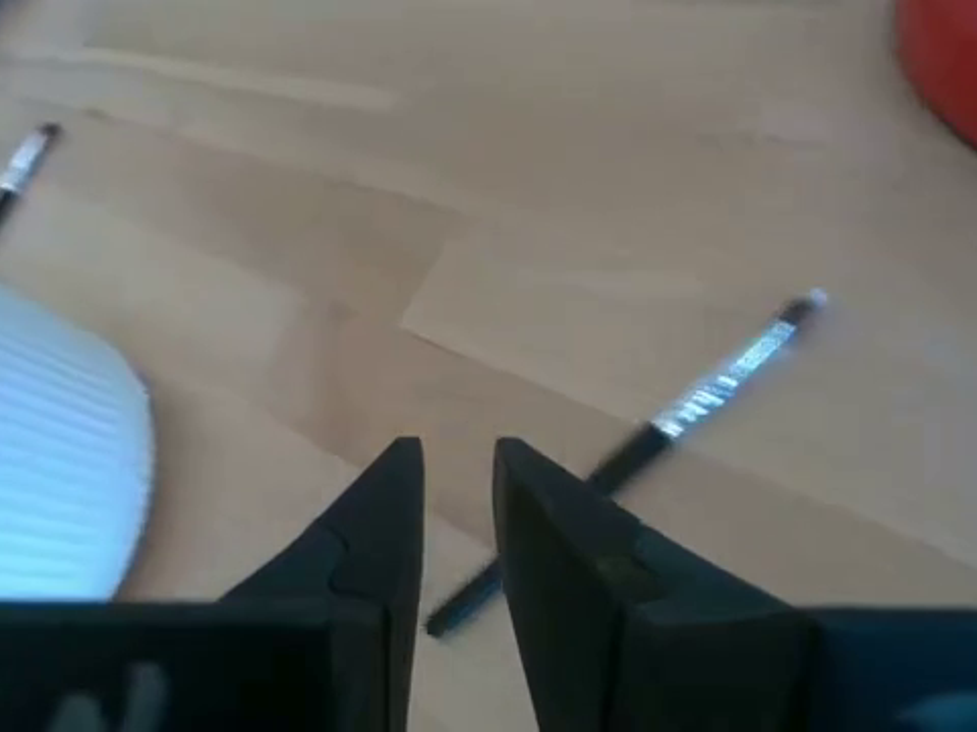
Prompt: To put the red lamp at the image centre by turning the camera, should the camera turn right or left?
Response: Right.

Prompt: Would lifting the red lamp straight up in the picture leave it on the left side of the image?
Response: No.

